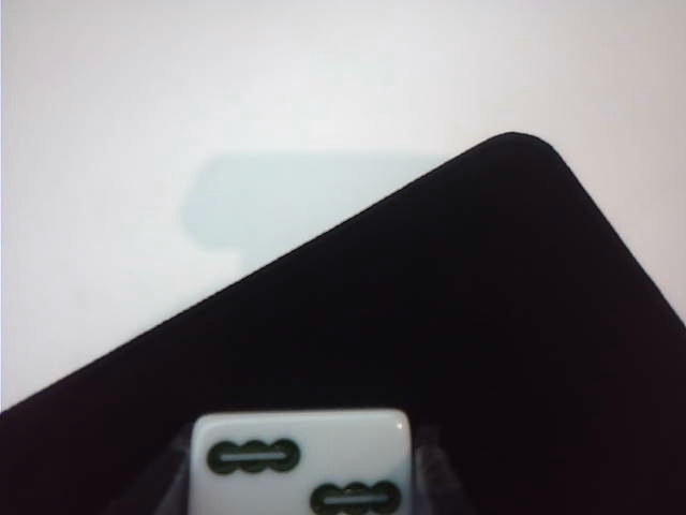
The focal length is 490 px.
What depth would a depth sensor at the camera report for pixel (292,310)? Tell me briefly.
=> Depth: 0.124m.
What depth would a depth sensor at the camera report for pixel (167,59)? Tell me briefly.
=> Depth: 0.142m.
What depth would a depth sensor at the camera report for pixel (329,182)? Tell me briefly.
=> Depth: 0.137m.
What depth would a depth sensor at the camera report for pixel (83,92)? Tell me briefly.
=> Depth: 0.137m.
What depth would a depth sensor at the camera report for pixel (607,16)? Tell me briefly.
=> Depth: 0.164m.
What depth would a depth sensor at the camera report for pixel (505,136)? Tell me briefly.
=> Depth: 0.145m.
